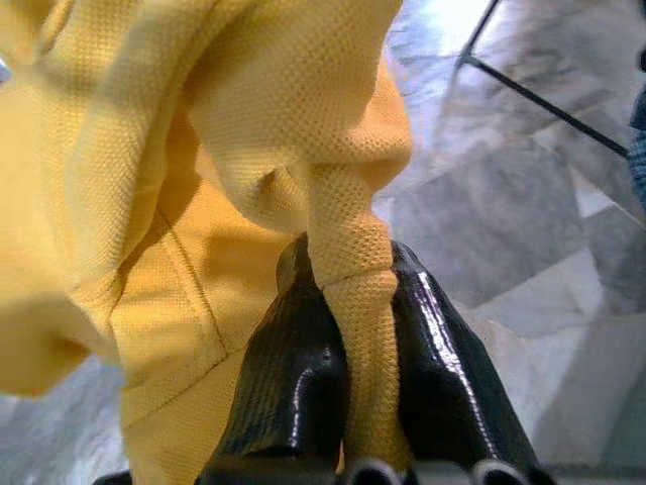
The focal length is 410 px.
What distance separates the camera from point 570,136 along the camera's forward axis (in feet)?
3.332

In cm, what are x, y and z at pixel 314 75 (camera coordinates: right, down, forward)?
(-0.1, -2.4, 6.1)

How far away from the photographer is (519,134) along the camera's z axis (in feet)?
3.305

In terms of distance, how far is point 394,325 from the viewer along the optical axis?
6.3 centimetres

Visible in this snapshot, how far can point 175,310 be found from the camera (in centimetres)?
10.7

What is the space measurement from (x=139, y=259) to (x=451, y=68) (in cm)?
114.4

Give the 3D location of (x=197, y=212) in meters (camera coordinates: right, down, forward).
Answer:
(-0.034, -0.007, 0.110)

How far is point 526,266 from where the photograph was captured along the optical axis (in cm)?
87.8

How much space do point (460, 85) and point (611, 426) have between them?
83.1 centimetres

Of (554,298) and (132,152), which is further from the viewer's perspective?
(554,298)

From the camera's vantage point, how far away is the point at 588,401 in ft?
2.624

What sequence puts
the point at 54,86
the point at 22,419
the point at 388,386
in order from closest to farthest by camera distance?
the point at 388,386 → the point at 54,86 → the point at 22,419

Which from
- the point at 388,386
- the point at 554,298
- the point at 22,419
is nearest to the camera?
the point at 388,386

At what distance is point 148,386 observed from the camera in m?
0.112

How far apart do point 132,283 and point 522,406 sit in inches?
34.04

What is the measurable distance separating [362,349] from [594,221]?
1061 mm

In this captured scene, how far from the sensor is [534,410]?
79.0 cm

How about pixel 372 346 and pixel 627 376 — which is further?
pixel 627 376

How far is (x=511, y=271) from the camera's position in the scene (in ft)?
2.860

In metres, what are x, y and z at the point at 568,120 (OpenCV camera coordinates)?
(0.621, -0.294, 1.028)

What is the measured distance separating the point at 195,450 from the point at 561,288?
937mm

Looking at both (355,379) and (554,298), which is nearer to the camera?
(355,379)

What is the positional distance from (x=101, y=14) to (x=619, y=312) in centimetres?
104.4
